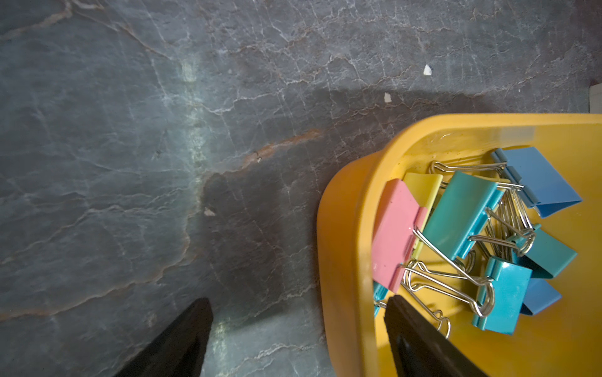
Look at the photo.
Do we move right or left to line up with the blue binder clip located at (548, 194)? Right
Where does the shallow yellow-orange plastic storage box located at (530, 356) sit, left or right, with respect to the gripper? Right
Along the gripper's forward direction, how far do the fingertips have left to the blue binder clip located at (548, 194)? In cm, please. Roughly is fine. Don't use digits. Seven centimetres
